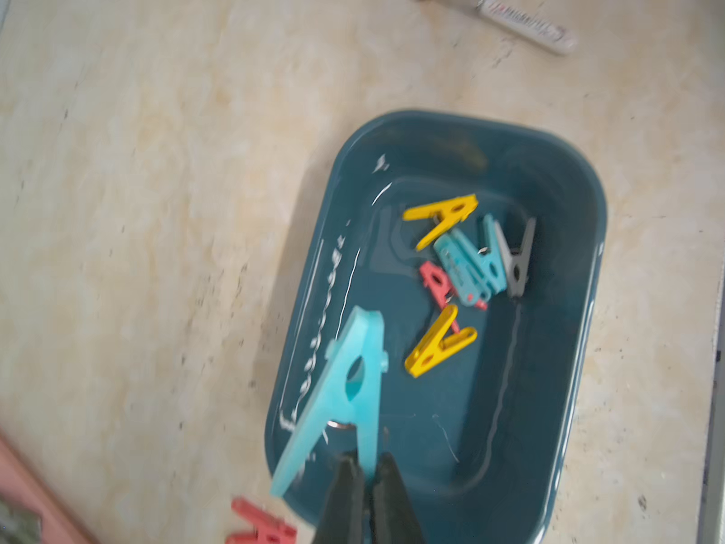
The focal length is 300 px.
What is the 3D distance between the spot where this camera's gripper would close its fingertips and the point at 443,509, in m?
0.155

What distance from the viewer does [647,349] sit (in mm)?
221

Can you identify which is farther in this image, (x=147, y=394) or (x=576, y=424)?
(x=147, y=394)

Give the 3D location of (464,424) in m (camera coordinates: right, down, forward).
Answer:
(0.075, 0.105, 0.222)

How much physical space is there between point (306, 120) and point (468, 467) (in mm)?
291

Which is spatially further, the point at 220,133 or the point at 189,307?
the point at 220,133

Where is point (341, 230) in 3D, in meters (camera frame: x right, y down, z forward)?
(-0.014, -0.026, 0.213)

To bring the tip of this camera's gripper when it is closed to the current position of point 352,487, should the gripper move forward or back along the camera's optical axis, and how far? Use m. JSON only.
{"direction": "back", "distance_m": 0.019}

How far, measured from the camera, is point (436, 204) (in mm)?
238

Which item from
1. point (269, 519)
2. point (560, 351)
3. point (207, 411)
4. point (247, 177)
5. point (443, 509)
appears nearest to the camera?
point (560, 351)

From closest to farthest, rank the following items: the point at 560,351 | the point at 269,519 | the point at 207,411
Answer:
1. the point at 560,351
2. the point at 269,519
3. the point at 207,411

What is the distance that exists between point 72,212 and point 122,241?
6.1cm

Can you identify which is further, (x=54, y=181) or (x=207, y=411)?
(x=54, y=181)

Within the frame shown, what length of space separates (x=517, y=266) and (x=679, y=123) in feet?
0.546

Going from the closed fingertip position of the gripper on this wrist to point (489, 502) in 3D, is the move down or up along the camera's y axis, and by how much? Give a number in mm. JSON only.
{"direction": "down", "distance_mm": 88}

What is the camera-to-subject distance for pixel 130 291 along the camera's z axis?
26.6 centimetres

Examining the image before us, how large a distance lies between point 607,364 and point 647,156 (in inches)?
5.99

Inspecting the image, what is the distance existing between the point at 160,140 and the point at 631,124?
0.399 meters

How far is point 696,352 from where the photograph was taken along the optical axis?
0.715ft

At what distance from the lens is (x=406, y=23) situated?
0.276 metres

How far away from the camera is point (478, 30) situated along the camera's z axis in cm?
26.8

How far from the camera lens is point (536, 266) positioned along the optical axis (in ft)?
0.735

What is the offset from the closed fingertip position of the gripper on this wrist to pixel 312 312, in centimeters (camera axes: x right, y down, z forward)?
(-3.0, -3.0, 10.2)

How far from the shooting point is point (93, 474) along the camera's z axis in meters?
0.246

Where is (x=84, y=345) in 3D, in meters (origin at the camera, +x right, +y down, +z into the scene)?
(-0.249, 0.062, 0.264)

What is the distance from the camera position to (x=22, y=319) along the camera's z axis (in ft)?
0.897

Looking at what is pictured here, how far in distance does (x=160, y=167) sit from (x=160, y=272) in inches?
3.63
